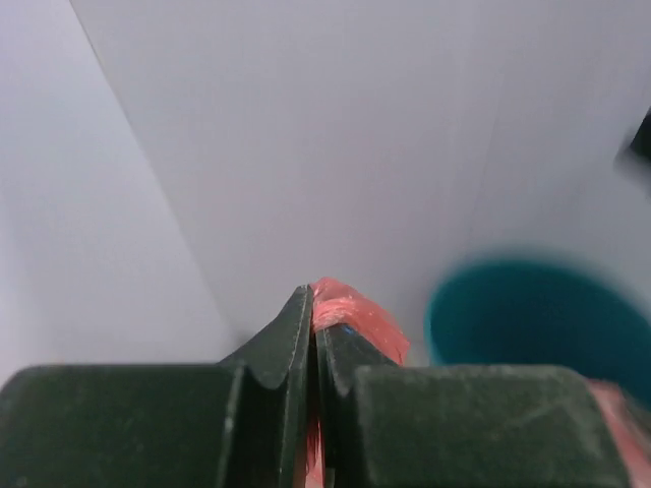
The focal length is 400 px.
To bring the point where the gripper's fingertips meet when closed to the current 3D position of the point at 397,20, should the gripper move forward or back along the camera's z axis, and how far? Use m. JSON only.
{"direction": "forward", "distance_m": 0.235}

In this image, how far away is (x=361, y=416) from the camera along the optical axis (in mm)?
32

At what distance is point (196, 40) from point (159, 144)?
0.150m

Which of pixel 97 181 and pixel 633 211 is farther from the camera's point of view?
pixel 633 211

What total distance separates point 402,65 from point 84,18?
1.114 ft

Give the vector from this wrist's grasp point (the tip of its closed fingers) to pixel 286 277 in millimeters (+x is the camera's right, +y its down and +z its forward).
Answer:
(-50, 30, 507)

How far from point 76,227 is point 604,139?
56.8 centimetres

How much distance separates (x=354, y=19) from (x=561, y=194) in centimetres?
31.9

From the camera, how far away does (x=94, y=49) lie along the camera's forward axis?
1.438 ft

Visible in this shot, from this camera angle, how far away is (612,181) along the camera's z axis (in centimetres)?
45.8

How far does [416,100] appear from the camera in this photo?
1.418 feet

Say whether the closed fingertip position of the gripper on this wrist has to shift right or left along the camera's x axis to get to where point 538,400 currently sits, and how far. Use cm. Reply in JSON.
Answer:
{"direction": "right", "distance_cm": 1.9}

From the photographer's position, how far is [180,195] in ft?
1.876

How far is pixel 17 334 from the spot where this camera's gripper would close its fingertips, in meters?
0.331

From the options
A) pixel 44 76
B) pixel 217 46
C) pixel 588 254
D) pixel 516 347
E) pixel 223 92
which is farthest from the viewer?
pixel 516 347

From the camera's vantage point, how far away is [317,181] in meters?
0.522

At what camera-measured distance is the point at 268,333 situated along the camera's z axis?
9.7 centimetres

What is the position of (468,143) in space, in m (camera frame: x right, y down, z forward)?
(0.174, -0.119, 0.457)

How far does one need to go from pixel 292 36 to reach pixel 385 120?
5.27 inches

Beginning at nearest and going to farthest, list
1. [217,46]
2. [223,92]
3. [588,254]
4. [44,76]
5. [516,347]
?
[44,76]
[217,46]
[223,92]
[588,254]
[516,347]

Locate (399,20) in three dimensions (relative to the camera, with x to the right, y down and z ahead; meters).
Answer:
(0.079, -0.220, 0.384)

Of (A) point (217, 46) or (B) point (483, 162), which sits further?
(B) point (483, 162)

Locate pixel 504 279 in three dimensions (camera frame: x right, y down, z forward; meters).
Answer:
(0.251, 0.042, 0.534)

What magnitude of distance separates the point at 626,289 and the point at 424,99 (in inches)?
16.12

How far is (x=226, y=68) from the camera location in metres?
0.440

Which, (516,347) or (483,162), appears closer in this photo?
(483,162)

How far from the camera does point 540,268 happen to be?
1.685 ft
